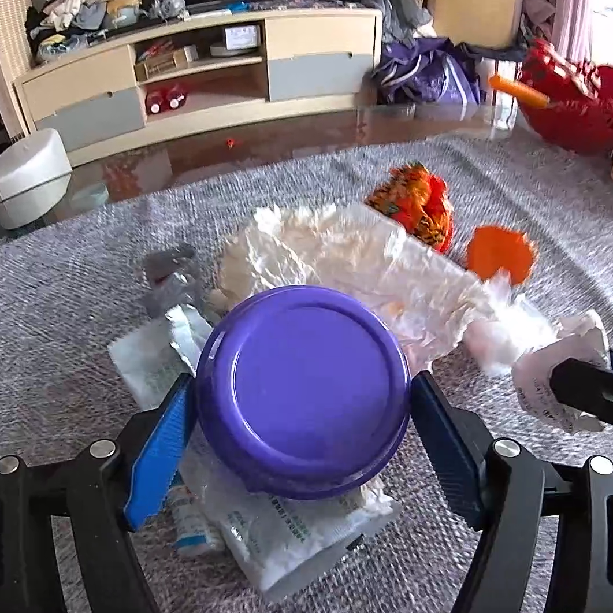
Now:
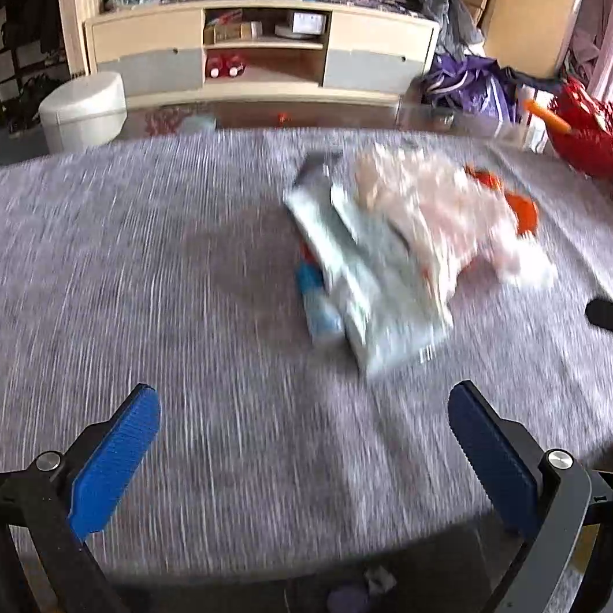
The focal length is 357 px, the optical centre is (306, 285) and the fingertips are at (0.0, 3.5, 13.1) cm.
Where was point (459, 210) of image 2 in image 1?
[397, 314]
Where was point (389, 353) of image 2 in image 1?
[294, 562]
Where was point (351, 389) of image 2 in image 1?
[248, 610]
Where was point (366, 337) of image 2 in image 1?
[249, 553]
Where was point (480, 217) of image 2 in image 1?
[434, 316]
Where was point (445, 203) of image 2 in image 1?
[372, 301]
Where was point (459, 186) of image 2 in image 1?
[392, 261]
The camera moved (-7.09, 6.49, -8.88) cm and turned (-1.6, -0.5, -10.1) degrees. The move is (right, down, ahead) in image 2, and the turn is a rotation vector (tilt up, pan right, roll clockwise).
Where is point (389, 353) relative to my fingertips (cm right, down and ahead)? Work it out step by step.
Match in image 1: (294, 562)
Lens distortion: too large to triangulate
Depth ~ 20.0 cm
Right of the camera ~ 4.8 cm
Down from the camera ~ 3.9 cm
From the fingertips = (right, down, depth) - fingertips = (4.8, 3.9, 20.0) - (0.0, 3.5, 13.1) = (4.8, 0.4, 6.9) cm
Between the fingers? no
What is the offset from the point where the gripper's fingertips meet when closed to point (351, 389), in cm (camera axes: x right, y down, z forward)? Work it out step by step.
Match in image 1: (248, 610)
Lens distortion: too large to triangulate
Depth ~ 19.2 cm
Right of the camera = (x - centre x) * depth / focal length = (351 - 306) * 19.2 / 357 = 2.4 cm
Down from the camera = (y - centre y) * depth / focal length = (389 - 285) * 19.2 / 357 = 5.6 cm
From the fingertips = (right, down, depth) - fingertips = (2.4, 5.6, 19.2) - (0.0, 3.5, 13.1) = (2.4, 2.1, 6.1) cm
Between the fingers? no
